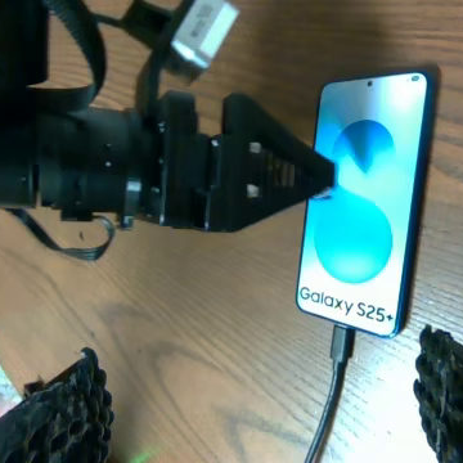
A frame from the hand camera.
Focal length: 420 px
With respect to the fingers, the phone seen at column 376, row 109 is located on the right.
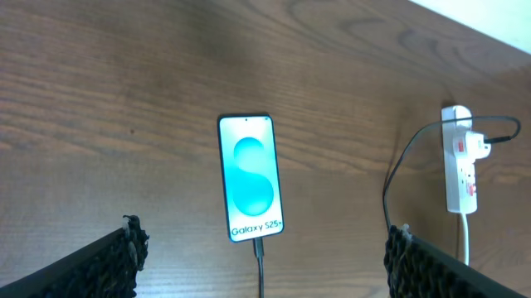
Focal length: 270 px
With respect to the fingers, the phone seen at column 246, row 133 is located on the left.
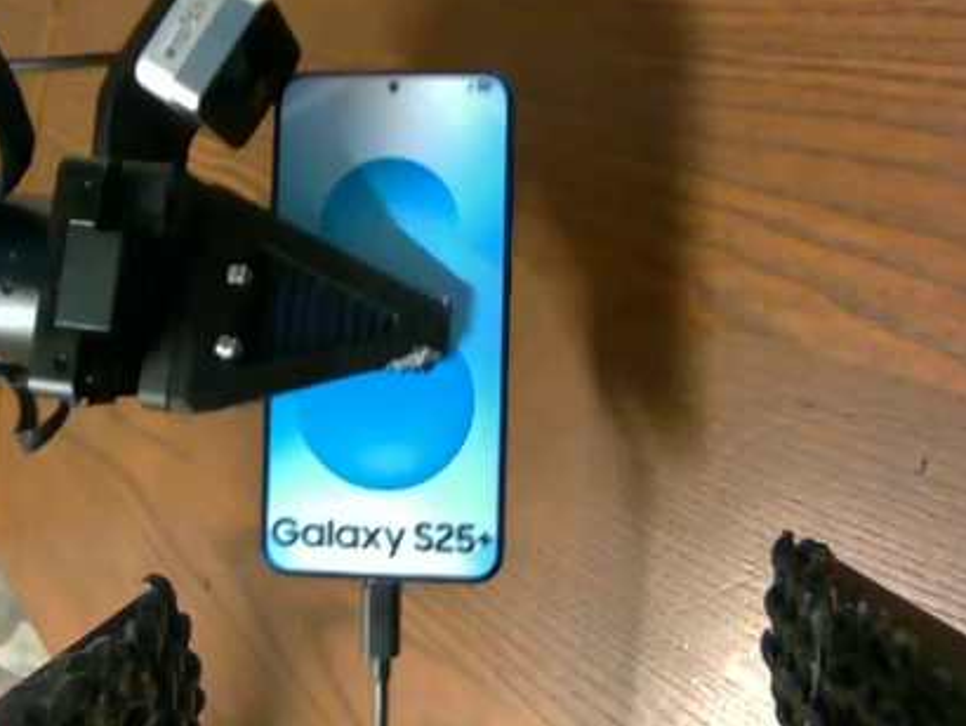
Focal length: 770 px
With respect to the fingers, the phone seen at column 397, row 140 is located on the left.
